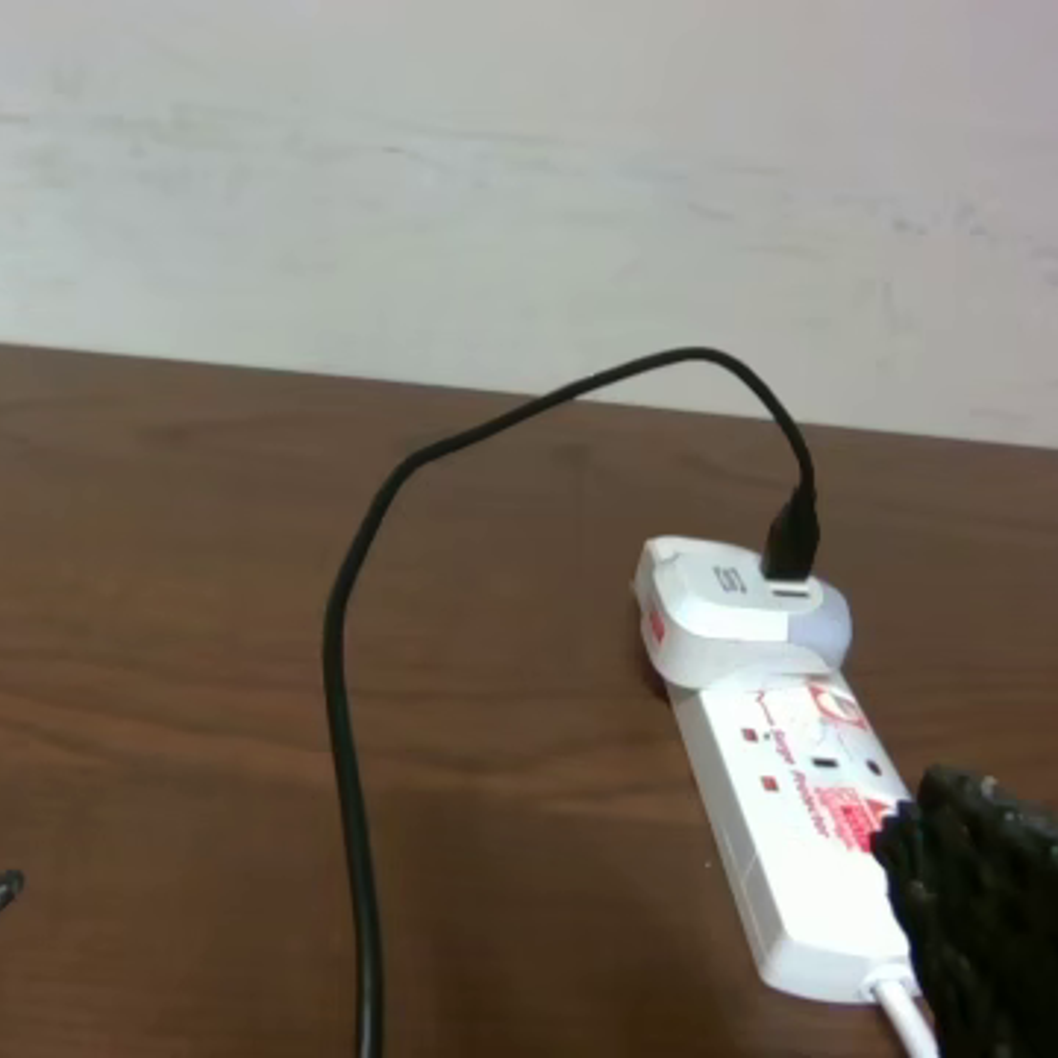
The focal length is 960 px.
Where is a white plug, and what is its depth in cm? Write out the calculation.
Pixel: (742, 633)
Opposite edges: (720, 546), (866, 999)
Span in the image = sqrt((866 - 720)^2 + (999 - 546)^2) = 476 px
Real span ≈ 15.9 cm
Distance from the camera = focal length * real span / span in the image = 960 * 15.9 / 476 = 32.1 cm
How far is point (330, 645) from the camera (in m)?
0.38
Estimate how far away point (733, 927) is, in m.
0.29
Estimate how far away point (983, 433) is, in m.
0.63
